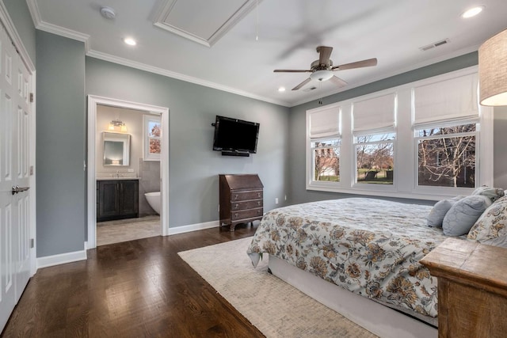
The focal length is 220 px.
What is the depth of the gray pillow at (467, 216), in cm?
144.0
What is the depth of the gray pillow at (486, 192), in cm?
168.7
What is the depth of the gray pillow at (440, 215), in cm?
166.0
